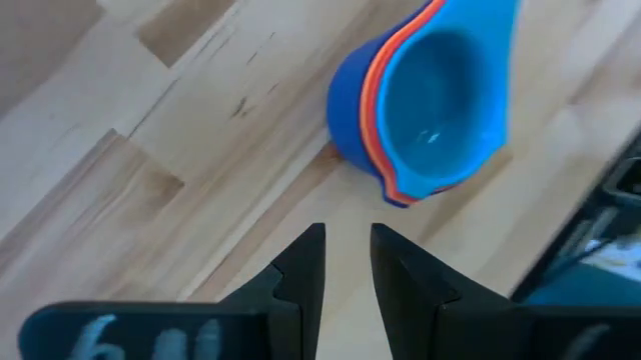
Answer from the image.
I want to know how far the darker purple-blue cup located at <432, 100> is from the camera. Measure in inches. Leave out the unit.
6.8
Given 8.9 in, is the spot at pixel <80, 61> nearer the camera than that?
yes
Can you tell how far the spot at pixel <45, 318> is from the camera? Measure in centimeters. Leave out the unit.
3.5
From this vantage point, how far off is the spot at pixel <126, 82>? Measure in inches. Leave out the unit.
6.1
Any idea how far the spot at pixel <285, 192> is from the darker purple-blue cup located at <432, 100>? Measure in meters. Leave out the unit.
0.098
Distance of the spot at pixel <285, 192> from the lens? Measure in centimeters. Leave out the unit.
19.7
